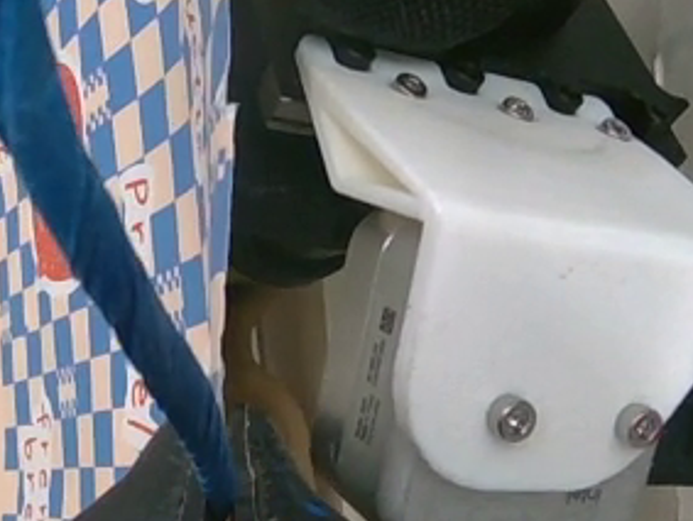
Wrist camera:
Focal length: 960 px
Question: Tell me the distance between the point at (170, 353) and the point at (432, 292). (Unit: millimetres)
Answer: ~34 millimetres

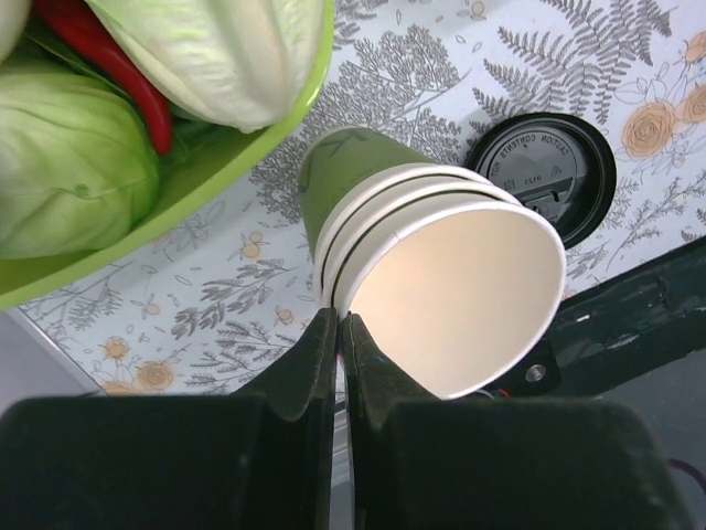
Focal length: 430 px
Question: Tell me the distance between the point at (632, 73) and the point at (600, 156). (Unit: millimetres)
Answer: ~67 millimetres

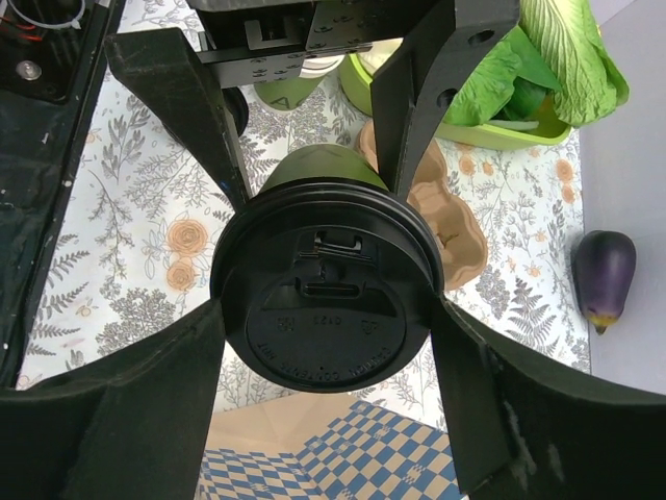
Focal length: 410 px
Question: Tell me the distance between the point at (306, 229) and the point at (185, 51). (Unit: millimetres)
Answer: ~60 millimetres

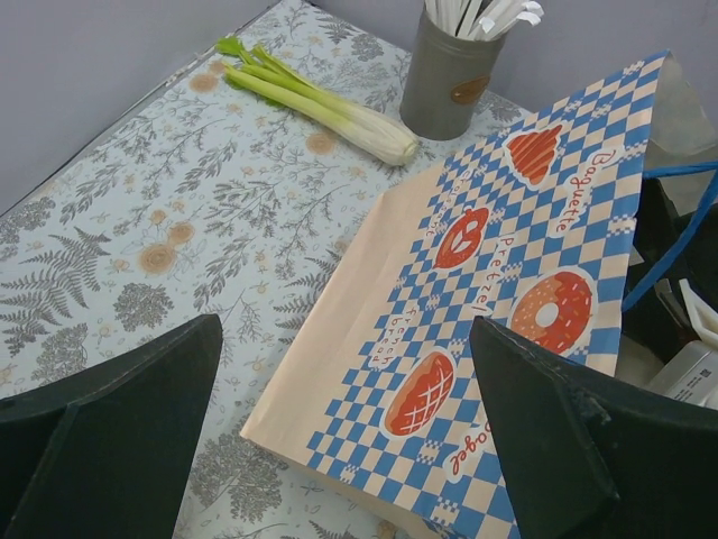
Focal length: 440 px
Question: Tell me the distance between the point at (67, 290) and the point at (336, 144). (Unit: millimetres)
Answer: ~374 millimetres

